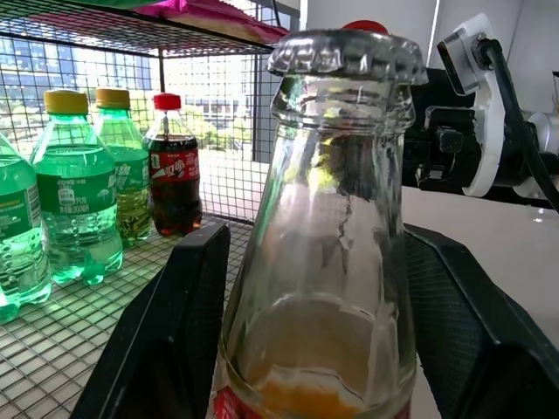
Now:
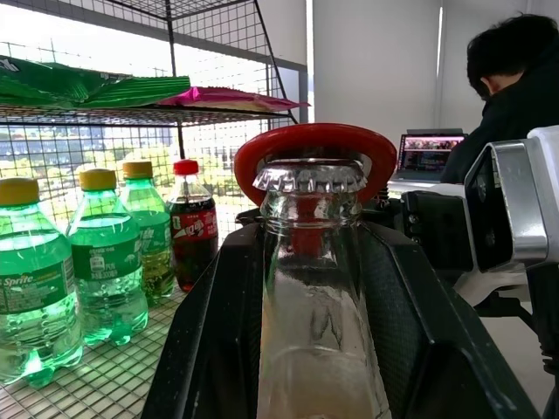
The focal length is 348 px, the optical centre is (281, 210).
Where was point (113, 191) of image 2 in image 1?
[84, 118]
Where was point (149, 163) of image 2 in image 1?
[127, 94]
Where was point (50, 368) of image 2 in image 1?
[14, 304]
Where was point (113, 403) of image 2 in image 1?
[85, 341]
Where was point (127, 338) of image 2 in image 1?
[100, 278]
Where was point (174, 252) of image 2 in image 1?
[152, 194]
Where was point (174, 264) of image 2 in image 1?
[151, 206]
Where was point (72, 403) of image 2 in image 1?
[40, 340]
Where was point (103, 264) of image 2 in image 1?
[73, 198]
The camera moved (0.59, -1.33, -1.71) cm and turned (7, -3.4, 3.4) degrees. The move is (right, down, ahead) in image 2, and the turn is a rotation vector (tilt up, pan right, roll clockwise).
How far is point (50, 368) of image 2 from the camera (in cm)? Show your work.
Same point in image 1: (14, 304)
Lens distortion: small
Corrected for the turn = (14, 304) rotated by (-7, 3.4, -3.4) degrees = (42, 362)
Parallax in x = 42 − 50 = -8 px, too small to triangulate
Depth ≈ 26.2 cm
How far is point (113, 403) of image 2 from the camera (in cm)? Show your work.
Same point in image 1: (85, 341)
Lens distortion: small
Corrected for the turn = (85, 341) rotated by (-7, 3.4, -3.4) degrees = (111, 398)
Parallax in y = 398 − 403 = -5 px, too small to triangulate
Depth ≈ 24.7 cm
